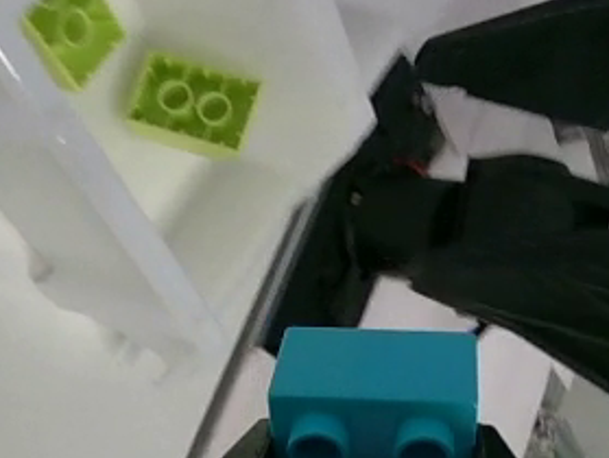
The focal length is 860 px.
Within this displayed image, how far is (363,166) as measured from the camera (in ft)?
1.627

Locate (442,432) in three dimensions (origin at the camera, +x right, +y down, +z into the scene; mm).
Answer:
(19, 29, 118)

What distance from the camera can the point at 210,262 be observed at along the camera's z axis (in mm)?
365

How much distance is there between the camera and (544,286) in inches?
6.86

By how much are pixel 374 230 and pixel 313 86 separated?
139mm

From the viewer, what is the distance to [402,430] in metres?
0.119

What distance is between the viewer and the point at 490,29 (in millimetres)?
212

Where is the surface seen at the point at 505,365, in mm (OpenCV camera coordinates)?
(185, 125, 765)

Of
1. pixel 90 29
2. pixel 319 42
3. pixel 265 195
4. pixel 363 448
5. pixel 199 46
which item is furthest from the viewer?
pixel 265 195

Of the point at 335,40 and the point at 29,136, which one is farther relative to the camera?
the point at 335,40

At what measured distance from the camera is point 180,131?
1.176 ft

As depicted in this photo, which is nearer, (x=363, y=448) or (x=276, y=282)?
(x=363, y=448)

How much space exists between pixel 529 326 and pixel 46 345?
0.217 m

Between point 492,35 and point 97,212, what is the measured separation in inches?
4.94

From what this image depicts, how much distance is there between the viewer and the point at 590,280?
0.556ft

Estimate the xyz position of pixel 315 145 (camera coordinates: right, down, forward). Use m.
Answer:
(0.006, -0.035, 0.375)

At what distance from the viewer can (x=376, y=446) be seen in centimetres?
12.2

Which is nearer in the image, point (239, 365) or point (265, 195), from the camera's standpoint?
point (265, 195)

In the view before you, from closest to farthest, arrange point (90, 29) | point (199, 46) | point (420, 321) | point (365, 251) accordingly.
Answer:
point (90, 29)
point (199, 46)
point (365, 251)
point (420, 321)

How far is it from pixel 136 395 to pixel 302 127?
0.455 feet

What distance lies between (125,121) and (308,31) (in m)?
0.084

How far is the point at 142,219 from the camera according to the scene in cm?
27.0

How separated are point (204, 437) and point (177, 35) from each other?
190mm
